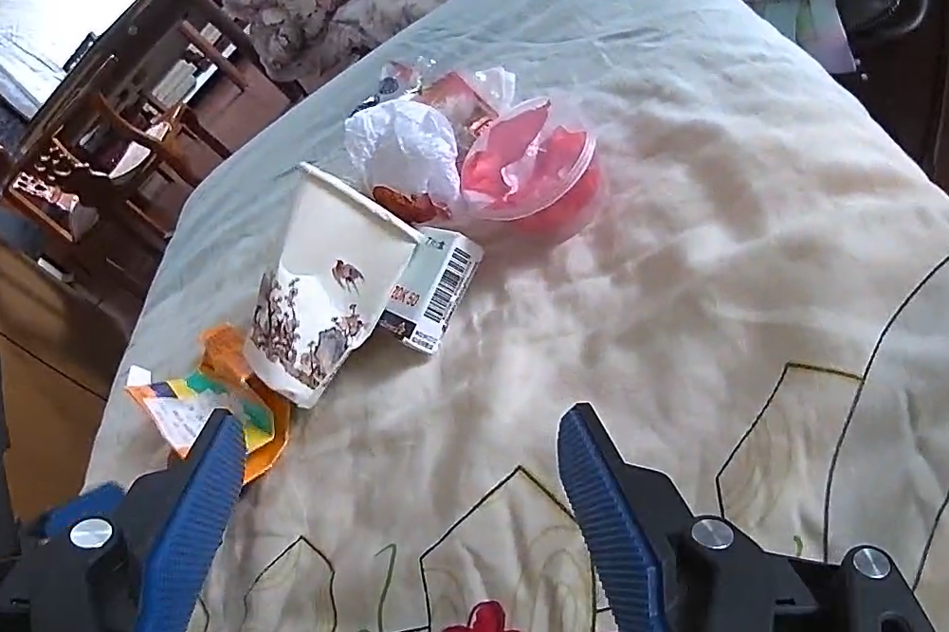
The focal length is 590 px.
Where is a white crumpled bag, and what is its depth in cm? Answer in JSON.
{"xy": [407, 141], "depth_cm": 21.9}
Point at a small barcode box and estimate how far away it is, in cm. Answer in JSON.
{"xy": [435, 293], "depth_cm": 21.5}
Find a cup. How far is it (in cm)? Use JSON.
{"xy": [326, 297], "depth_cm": 22.5}
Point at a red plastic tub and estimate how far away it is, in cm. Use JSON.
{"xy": [535, 174], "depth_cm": 20.6}
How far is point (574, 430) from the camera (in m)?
0.11
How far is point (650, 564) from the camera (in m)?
0.07
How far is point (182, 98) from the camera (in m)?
3.26
